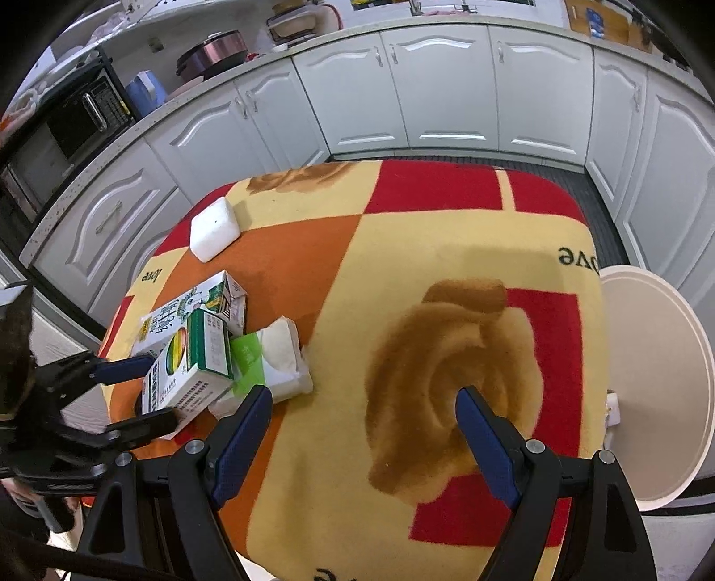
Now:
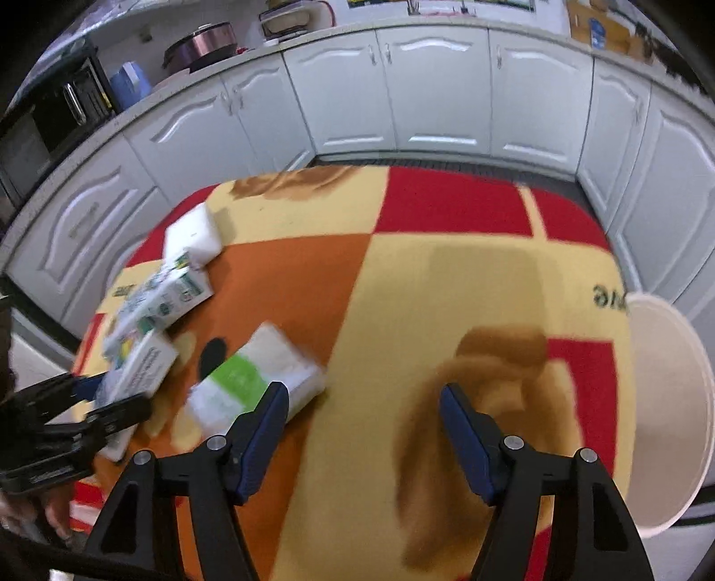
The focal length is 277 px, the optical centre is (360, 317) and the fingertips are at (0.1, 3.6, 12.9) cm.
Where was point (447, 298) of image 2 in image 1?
[419, 261]
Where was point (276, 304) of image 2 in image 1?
[280, 274]
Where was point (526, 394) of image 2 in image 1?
[485, 334]
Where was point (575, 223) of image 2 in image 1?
[546, 196]
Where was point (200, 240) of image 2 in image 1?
[221, 227]
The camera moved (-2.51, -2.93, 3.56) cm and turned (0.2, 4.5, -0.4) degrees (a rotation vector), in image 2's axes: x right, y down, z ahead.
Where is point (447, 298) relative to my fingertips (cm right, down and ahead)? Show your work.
Same point in image 1: (419, 261)
Lens distortion: small
With the camera's turn undone = (419, 261) rotated by (-0.2, -4.5, 0.4) degrees = (397, 263)
Disparity in x = 397 - 447 = -50 px
Pixels from centre = 397 - 360 = 37 px
Depth = (focal length * move right - pixels from centre * move ahead) / disparity = (277 * (-2.51) - 37 * 3.56) / (-50) = (-695.27 - 131.72) / (-50) = -826.99 / (-50) = 16.5 cm
Right of the camera ~ 5.4 cm
Down from the camera ~ -1.2 cm
From the fingertips = (right, down, depth) - fingertips = (5.4, -1.2, 16.5) - (0.1, 3.6, 12.9) = (5.3, -4.8, 3.6) cm
Would closing now pinch that exact spot? no
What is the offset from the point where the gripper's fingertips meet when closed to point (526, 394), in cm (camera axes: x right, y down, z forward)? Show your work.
Same point in image 1: (485, 334)
Lens distortion: too large to triangulate
Estimated depth ~ 12.2 cm
Right of the camera ~ 8.7 cm
Down from the camera ~ 4.0 cm
From the fingertips = (right, down, depth) - fingertips = (8.7, 4.0, 12.2) - (0.1, 3.6, 12.9) = (8.6, 0.4, -0.7) cm
Would closing now pinch that exact spot? no
